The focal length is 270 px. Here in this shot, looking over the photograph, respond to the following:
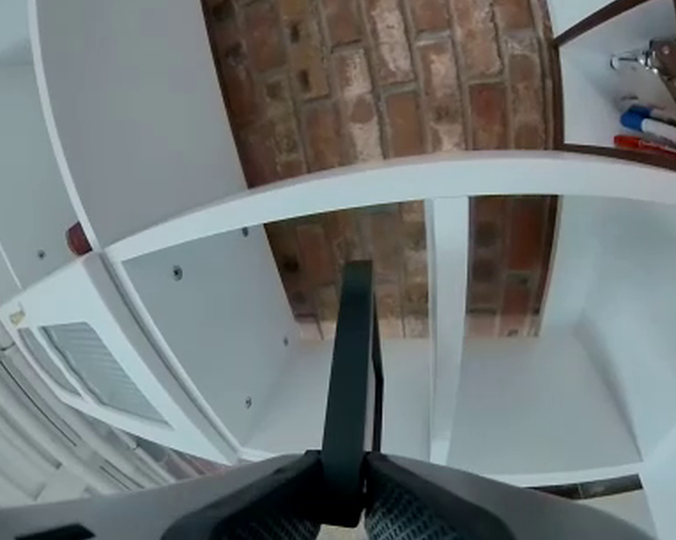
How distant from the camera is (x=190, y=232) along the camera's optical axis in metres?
0.15

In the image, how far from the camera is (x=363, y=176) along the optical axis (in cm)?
11.6

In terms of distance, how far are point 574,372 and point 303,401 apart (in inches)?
14.94

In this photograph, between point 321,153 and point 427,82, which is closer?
point 427,82

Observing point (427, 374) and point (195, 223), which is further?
point (427, 374)

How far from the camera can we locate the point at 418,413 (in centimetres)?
28.1

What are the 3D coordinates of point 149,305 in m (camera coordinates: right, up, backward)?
(-0.163, -0.026, -0.203)

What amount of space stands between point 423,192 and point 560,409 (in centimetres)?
31.8

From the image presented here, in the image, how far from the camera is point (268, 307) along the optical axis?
38.5 cm

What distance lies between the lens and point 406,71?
0.34 metres

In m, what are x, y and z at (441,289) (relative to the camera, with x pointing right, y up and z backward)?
(0.053, -0.009, -0.131)

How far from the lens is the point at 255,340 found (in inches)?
13.54

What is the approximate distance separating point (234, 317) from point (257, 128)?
30.8 cm

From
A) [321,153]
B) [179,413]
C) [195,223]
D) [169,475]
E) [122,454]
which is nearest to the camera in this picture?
[195,223]

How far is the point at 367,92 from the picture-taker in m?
0.36

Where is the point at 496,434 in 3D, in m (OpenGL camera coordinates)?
(0.175, -0.174, -0.230)

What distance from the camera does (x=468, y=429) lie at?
24.6 cm

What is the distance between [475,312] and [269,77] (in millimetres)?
523

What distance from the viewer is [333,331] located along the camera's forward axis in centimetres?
55.5

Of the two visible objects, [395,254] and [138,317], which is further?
[395,254]

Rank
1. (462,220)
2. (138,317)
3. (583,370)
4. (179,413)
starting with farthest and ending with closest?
(583,370) > (179,413) > (138,317) > (462,220)

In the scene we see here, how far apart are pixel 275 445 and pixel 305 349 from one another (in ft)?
0.62

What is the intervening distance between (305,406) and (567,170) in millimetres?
357
